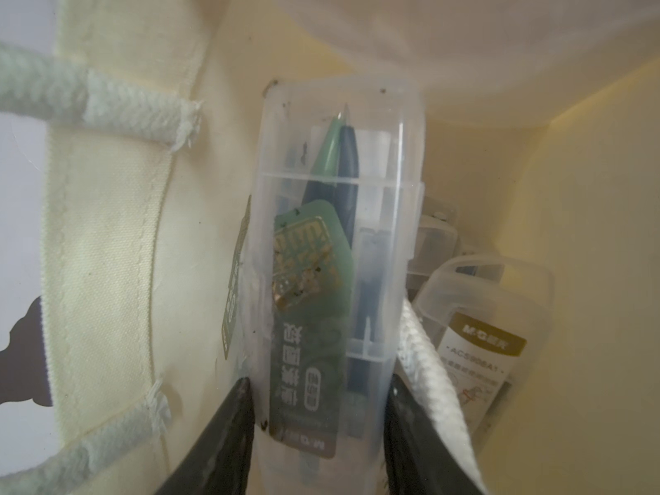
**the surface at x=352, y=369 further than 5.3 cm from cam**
Yes.

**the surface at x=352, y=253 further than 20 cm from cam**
No.

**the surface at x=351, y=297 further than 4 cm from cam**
Yes.

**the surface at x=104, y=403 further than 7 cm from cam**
Yes.

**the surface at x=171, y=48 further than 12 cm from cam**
No.

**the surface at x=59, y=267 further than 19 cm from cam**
No.

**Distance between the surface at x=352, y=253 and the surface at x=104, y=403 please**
~10.5 cm.

